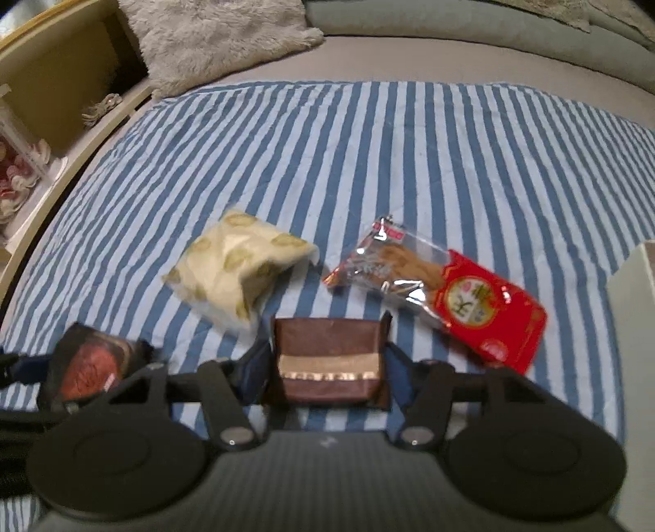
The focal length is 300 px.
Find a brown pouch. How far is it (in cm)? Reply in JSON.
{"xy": [328, 361], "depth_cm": 13.0}
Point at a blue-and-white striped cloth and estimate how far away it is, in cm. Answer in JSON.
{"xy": [535, 183], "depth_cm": 21.1}
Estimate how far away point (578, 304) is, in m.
0.152
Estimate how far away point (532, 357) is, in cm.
14.0
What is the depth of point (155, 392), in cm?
7.0
